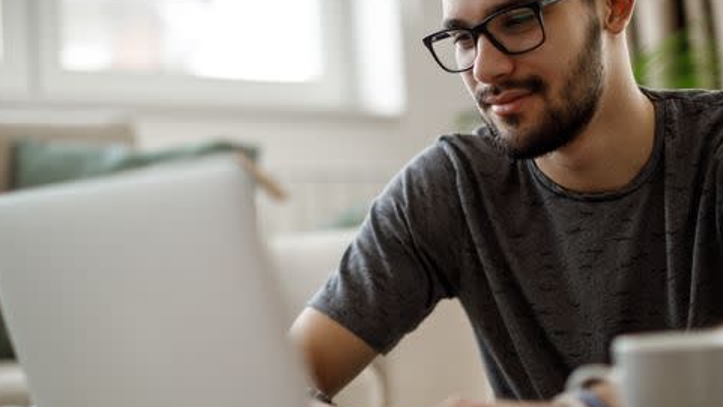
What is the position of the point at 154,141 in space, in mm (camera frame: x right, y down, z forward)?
(-560, -167, 3085)

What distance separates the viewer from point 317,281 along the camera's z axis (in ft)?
6.89

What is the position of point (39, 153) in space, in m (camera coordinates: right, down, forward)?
(-0.67, -0.10, 2.40)

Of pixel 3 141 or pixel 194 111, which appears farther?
pixel 194 111

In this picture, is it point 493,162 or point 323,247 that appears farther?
point 323,247

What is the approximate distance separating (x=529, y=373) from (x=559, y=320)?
78 millimetres

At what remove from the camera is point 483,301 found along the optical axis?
140 cm

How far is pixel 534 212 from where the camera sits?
1383 millimetres

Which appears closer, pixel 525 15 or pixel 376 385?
pixel 525 15

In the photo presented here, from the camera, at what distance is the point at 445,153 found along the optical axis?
4.75 ft

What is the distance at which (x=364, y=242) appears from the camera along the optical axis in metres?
1.41

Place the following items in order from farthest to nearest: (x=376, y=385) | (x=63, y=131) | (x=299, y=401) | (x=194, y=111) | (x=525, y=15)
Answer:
(x=194, y=111)
(x=63, y=131)
(x=376, y=385)
(x=525, y=15)
(x=299, y=401)

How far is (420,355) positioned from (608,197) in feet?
3.06

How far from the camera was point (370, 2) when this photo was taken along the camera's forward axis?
3.57 meters

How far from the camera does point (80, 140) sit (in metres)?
2.53

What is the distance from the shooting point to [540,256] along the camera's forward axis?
4.46 feet

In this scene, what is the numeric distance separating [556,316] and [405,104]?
217cm

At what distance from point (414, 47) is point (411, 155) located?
336mm

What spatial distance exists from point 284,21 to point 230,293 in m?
3.02

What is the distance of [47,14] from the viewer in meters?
3.10

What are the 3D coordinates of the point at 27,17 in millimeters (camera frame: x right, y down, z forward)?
(-895, -500, 3075)

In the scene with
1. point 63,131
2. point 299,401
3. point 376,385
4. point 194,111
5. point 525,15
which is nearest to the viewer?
point 299,401

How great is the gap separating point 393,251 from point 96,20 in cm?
209
